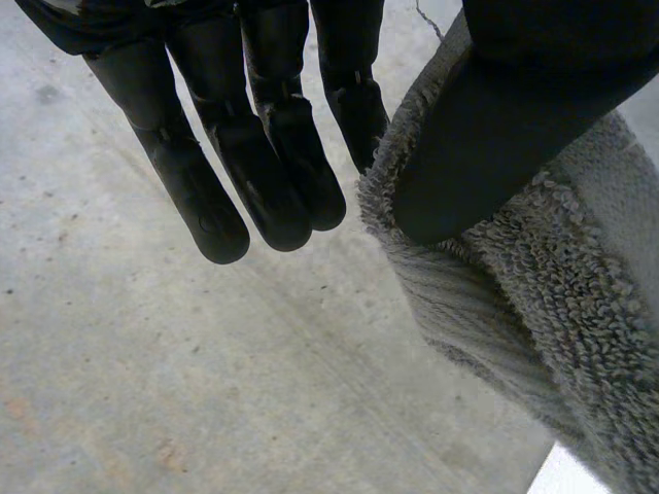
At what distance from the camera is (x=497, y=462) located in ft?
1.960

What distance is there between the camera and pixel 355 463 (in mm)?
569

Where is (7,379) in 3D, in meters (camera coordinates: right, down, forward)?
(-0.440, 0.176, 0.547)

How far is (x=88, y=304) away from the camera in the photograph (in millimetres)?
604

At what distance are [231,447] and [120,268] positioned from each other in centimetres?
32.1

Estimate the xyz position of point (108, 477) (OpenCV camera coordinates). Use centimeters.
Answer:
(-28.7, 29.3, 51.8)

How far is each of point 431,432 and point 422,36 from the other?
88.6cm

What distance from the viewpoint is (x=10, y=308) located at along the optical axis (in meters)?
0.585

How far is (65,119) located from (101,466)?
59.3 centimetres

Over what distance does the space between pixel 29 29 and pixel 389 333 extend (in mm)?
929

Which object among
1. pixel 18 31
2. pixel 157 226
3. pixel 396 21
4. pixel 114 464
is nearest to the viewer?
pixel 114 464

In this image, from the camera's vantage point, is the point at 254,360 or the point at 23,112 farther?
the point at 23,112

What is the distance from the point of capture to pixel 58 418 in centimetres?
53.6

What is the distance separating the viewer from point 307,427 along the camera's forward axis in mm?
579

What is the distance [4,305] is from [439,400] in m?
0.663

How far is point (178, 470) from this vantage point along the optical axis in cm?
53.2

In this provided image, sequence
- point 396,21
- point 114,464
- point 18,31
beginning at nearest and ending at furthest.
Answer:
point 114,464, point 18,31, point 396,21

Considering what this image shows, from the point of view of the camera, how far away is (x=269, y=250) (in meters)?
0.685

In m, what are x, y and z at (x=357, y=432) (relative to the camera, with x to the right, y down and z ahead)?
(0.040, 0.266, 0.586)

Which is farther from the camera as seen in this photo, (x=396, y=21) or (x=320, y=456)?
(x=396, y=21)

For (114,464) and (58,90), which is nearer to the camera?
(114,464)

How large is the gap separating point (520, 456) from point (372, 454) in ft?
0.755

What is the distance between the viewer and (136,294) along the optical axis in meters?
0.620
